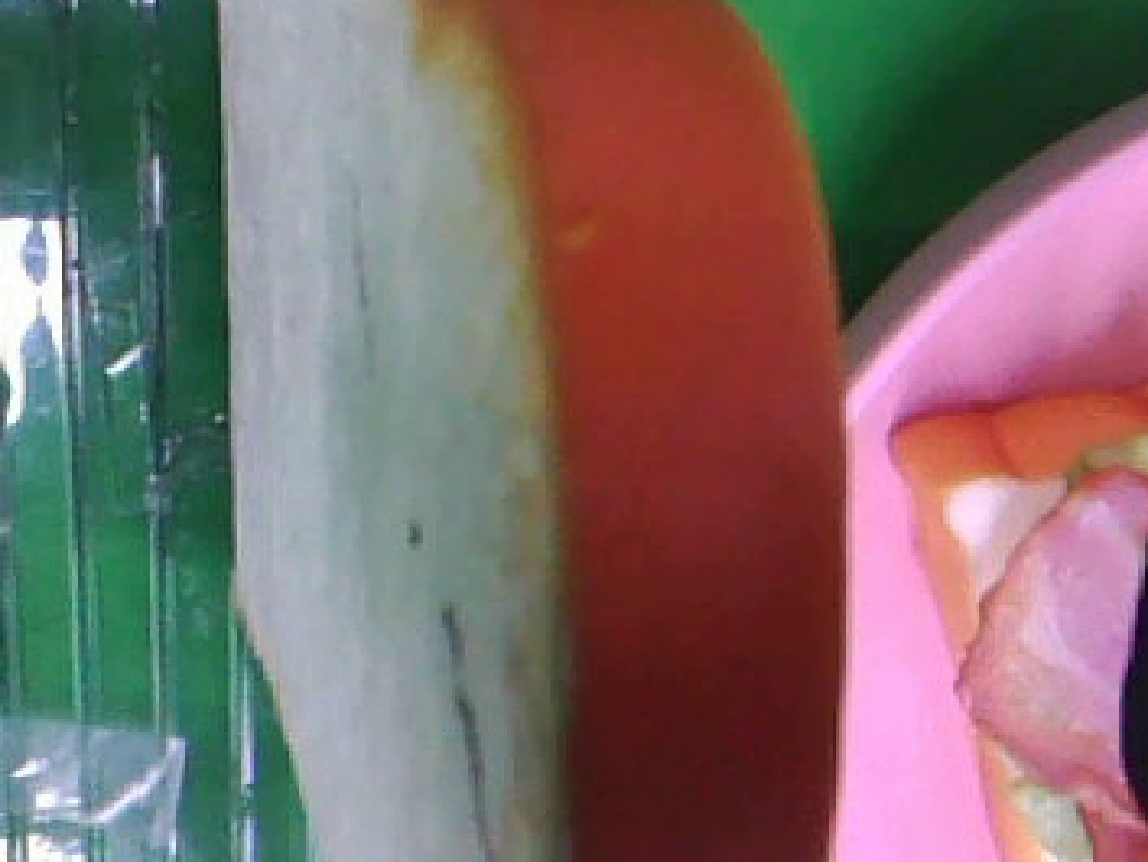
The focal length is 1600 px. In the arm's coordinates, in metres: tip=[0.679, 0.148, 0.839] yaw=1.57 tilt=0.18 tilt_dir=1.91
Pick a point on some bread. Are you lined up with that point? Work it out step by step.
Bread: at (534, 323)
Going straight down, the gripper lands at: (487, 639)
Offset right in the picture: about -0.001 m
Offset up in the picture: about 0.034 m
Picture right, in the arm's axes = (cos(yaw), sin(yaw)) = (cos(1.57), sin(1.57)) = (0.001, 1.000)
Picture up, in the arm's axes = (-sin(yaw), cos(yaw)) = (-1.000, 0.001)
Move = offset right * picture right + offset up * picture up = -0.001 * (0.001, 1.000) + 0.034 * (-1.000, 0.001) = (-0.034, -0.001) m
New position = tip + move = (0.679, 0.148) + (-0.034, -0.001) = (0.645, 0.147) m
Length of the move = sqrt((-0.034)^2 + (-0.001)^2) = 0.034 m
Lined up (within 0.02 m)? 0.034 >= 0.02, so no
